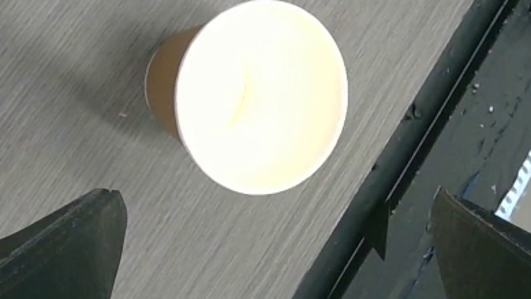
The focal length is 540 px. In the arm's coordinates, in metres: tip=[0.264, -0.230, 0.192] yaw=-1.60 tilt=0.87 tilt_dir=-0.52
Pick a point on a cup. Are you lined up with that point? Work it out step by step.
Cup: at (250, 86)
Spot straight below the gripper: (124, 131)
Error right in the picture: about 0.076 m
Error up in the picture: about 0.024 m
Picture right, in the arm's axes = (cos(yaw), sin(yaw)) = (cos(-1.60), sin(-1.60)) = (-0.029, -1.000)
Picture up, in the arm's axes = (-sin(yaw), cos(yaw)) = (1.000, -0.029)
Move = error right * picture right + error up * picture up = 0.076 * (-0.029, -1.000) + 0.024 * (1.000, -0.029) = (0.022, -0.077) m
New position = tip + move = (0.264, -0.230) + (0.022, -0.077) = (0.286, -0.307) m
Length of the move = sqrt(0.022^2 + (-0.077)^2) = 0.080 m
Lined up (within 0.02 m)? 0.080 >= 0.02, so no
